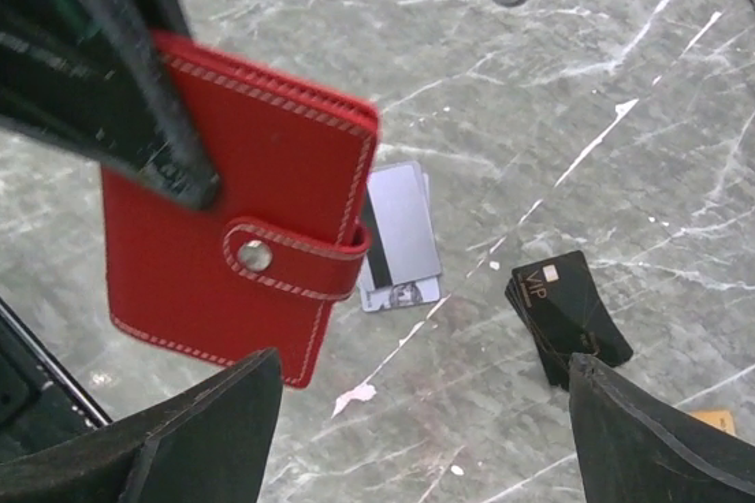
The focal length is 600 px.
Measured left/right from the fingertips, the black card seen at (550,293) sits 8.0 centimetres to the right.
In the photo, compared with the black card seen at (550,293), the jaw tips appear lower.
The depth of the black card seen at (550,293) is 41.5 centimetres.
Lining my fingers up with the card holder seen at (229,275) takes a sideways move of 6.2 centimetres to the left.
